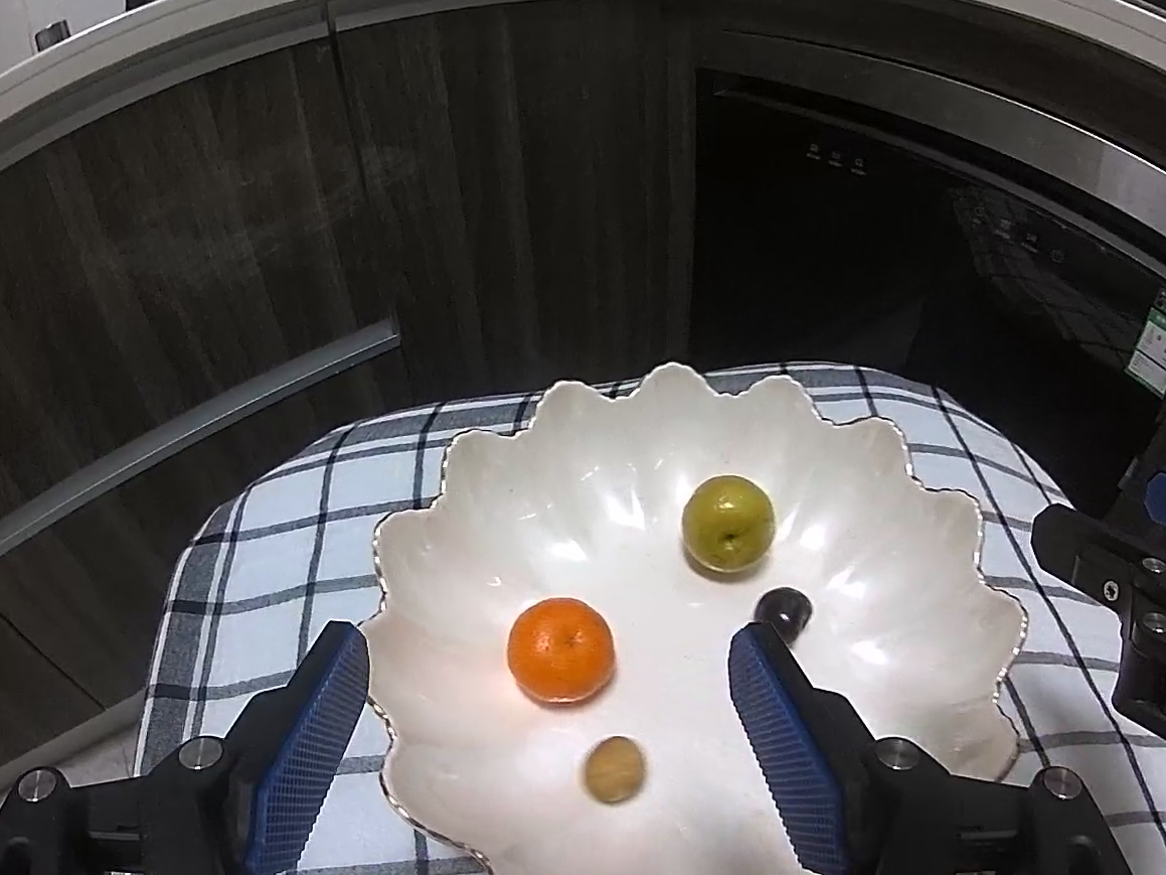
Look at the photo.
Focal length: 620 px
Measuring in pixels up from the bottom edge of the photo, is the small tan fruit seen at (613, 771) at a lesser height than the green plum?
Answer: yes
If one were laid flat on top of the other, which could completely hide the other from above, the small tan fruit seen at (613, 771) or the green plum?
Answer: the green plum
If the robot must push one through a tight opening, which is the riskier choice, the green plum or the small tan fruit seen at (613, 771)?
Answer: the green plum
